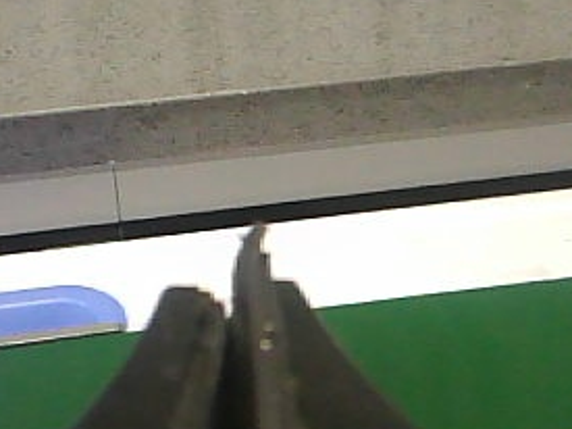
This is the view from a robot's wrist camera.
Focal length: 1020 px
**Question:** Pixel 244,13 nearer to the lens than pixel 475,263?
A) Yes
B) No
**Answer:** B

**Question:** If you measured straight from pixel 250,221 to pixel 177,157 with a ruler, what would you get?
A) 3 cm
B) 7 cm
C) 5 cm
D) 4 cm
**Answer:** B

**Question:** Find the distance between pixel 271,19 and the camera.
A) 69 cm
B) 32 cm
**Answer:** A

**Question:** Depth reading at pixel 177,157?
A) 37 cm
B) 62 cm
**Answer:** B

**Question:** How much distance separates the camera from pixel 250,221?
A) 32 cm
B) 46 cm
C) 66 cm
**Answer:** C

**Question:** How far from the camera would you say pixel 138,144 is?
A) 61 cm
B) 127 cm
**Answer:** A

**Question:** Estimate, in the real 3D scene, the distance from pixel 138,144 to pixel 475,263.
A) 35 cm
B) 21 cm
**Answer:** B

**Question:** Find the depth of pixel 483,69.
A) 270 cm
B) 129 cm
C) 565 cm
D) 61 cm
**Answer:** D

